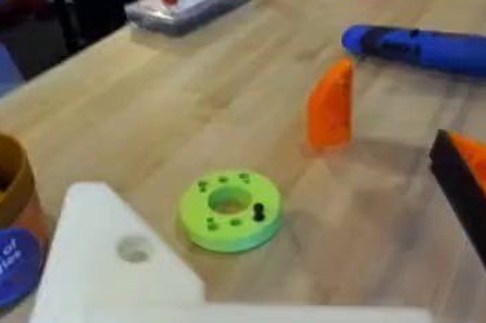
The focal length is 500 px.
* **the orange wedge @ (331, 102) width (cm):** 4
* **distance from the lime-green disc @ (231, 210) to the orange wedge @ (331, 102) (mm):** 144
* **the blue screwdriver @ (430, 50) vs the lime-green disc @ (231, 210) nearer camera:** lime-green disc
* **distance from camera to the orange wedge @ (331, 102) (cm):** 48
